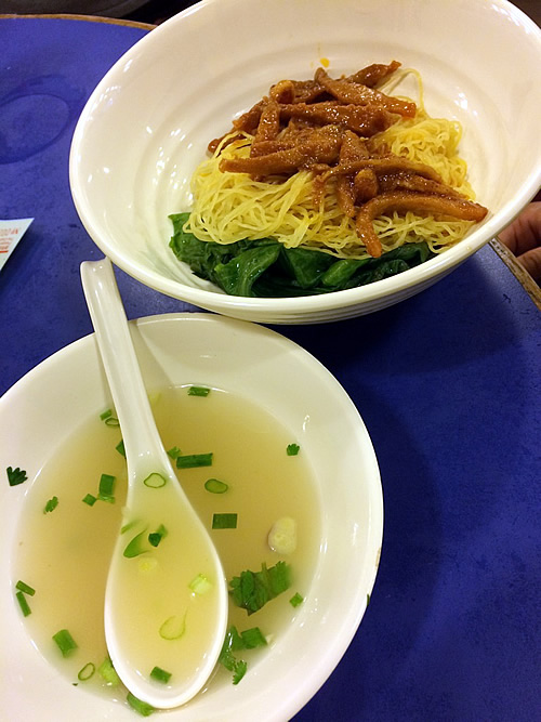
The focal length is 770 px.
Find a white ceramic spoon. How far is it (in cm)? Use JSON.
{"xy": [159, 512], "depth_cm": 25.1}
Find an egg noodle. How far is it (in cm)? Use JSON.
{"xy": [326, 221], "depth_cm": 26.6}
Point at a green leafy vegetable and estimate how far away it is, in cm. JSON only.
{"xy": [285, 265], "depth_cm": 26.3}
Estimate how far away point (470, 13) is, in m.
0.275
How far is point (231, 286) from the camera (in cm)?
26.1
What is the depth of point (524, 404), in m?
0.250
